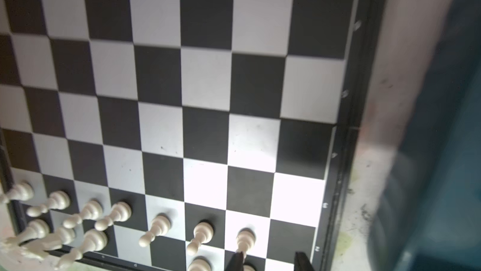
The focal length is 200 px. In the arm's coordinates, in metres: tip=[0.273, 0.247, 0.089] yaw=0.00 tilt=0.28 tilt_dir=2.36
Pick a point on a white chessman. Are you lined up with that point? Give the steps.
White chessman: pixel (58, 201)
Going straight down, the gripper lands at: (281, 199)
Offset right in the picture ≈ -0.200 m
Offset up in the picture ≈ -0.016 m
Picture right, in the arm's axes = (cos(yaw), sin(yaw)) = (cos(0.00), sin(0.00)) = (1.000, 0.000)
Picture up, in the arm's axes = (-sin(yaw), cos(yaw)) = (0.000, 1.000)
Move = offset right * picture right + offset up * picture up = -0.200 * (1.000, 0.000) + (-0.016) * (0.000, 1.000) = (-0.200, -0.016) m
New position = tip + move = (0.273, 0.247) + (-0.200, -0.016) = (0.073, 0.231) m
Length of the move = sqrt((-0.200)^2 + (-0.016)^2) = 0.201 m
Lined up (within 0.02 m)? 0.201 >= 0.02, so no
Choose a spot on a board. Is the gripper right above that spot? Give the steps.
Board: pixel (165, 72)
Going straight down, the gripper lands at: (281, 199)
Offset right in the picture ≈ -0.083 m
Offset up in the picture ≈ 0.085 m
Picture right, in the arm's axes = (cos(yaw), sin(yaw)) = (cos(0.00), sin(0.00)) = (1.000, 0.000)
Picture up, in the arm's axes = (-sin(yaw), cos(yaw)) = (0.000, 1.000)
Move = offset right * picture right + offset up * picture up = -0.083 * (1.000, 0.000) + 0.085 * (0.000, 1.000) = (-0.083, 0.085) m
New position = tip + move = (0.273, 0.247) + (-0.083, 0.085) = (0.190, 0.332) m
Length of the move = sqrt((-0.083)^2 + 0.085^2) = 0.119 m
Lined up (within 0.02 m)? 0.119 >= 0.02, so no
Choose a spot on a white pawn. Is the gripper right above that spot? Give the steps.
White pawn: pixel (159, 223)
Going straight down, the gripper lands at: (281, 199)
Offset right in the picture ≈ -0.100 m
Offset up in the picture ≈ -0.027 m
Picture right, in the arm's axes = (cos(yaw), sin(yaw)) = (cos(0.00), sin(0.00)) = (1.000, 0.000)
Picture up, in the arm's axes = (-sin(yaw), cos(yaw)) = (0.000, 1.000)
Move = offset right * picture right + offset up * picture up = -0.100 * (1.000, 0.000) + (-0.027) * (0.000, 1.000) = (-0.100, -0.027) m
New position = tip + move = (0.273, 0.247) + (-0.100, -0.027) = (0.173, 0.220) m
Length of the move = sqrt((-0.100)^2 + (-0.027)^2) = 0.104 m
Lined up (within 0.02 m)? 0.104 >= 0.02, so no
